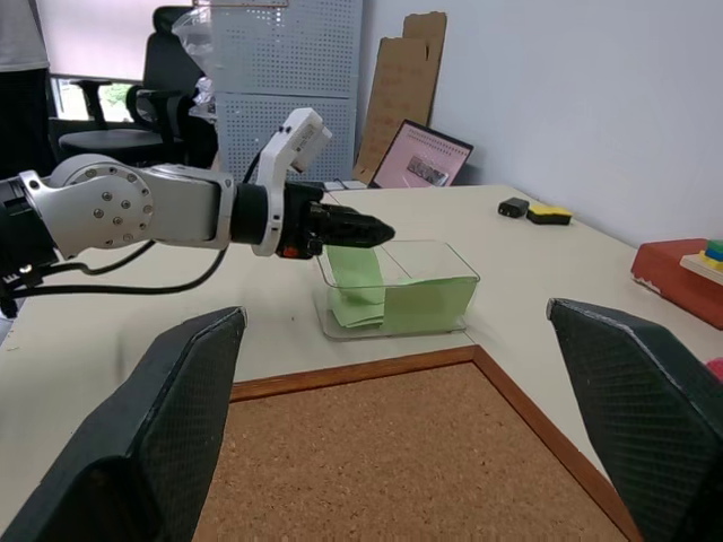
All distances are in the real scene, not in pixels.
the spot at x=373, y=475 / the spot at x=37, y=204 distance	10.1 inches
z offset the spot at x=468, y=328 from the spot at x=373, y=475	6.9 inches
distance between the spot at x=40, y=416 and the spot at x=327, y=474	7.7 inches
